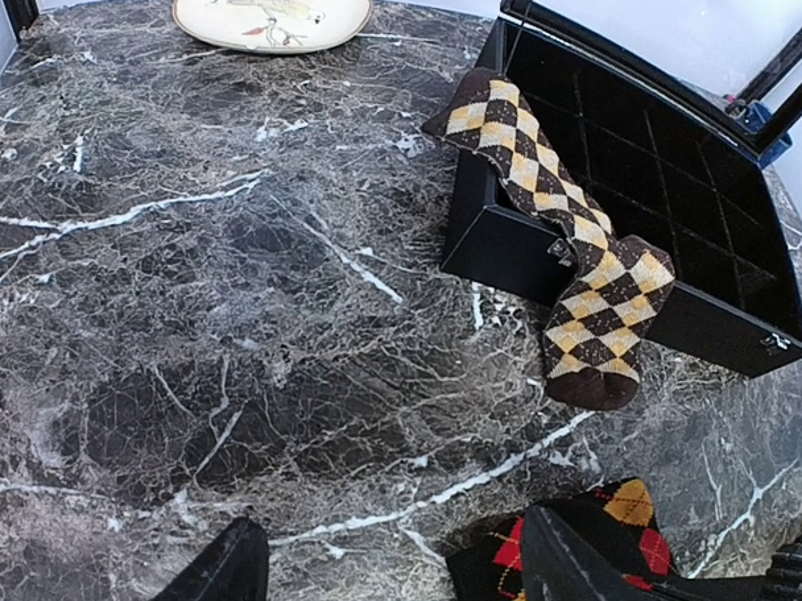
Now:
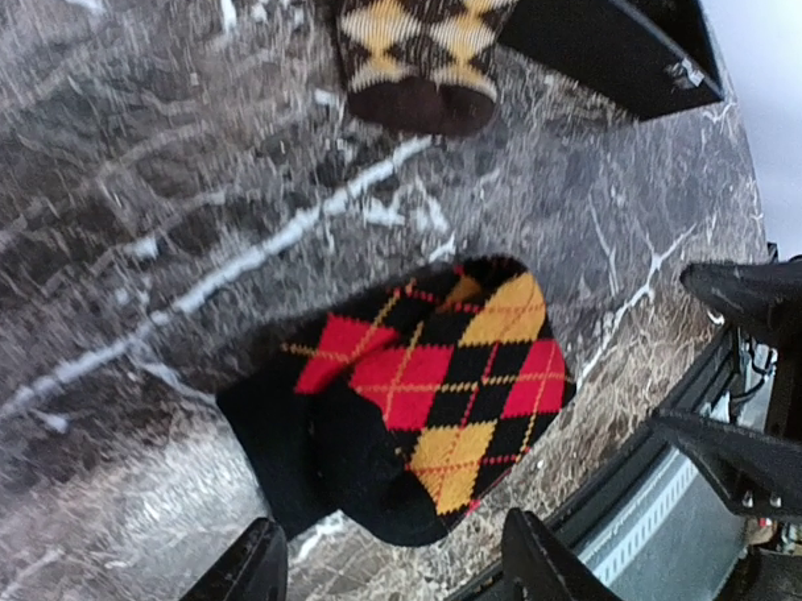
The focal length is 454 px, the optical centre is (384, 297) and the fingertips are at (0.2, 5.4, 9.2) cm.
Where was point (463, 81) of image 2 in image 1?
[618, 369]
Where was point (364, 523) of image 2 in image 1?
out of view
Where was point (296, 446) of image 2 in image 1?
[488, 595]
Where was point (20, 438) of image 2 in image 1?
[307, 556]
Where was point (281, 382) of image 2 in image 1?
[485, 556]
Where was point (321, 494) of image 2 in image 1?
out of view
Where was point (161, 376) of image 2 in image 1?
[414, 539]
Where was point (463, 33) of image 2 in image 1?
[620, 338]
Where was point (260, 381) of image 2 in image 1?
[472, 553]
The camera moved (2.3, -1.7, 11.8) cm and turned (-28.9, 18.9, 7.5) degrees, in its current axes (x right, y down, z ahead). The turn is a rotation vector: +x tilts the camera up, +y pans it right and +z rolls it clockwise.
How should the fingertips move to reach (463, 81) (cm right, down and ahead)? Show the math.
In image 1: (618, 369)
Lens distortion: too large to triangulate
Estimated depth ≈ 19.5 cm
Right of the camera ≈ 3.8 cm
Down from the camera ≈ -10.2 cm
From the fingertips = (right, down, depth) - fingertips = (3.8, -10.2, 19.5) - (0.2, 5.4, 9.2) = (3.6, -15.6, 10.3) cm
Between the fingers? no
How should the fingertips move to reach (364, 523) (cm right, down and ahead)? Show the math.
In image 1: out of view, so can't triangulate
Estimated depth ≈ 15.1 cm
Right of the camera ≈ -0.7 cm
Down from the camera ≈ 8.2 cm
From the fingertips = (right, down, depth) - fingertips = (-0.7, 8.2, 15.1) - (0.2, 5.4, 9.2) = (-0.9, 2.8, 5.9) cm
Between the fingers? no
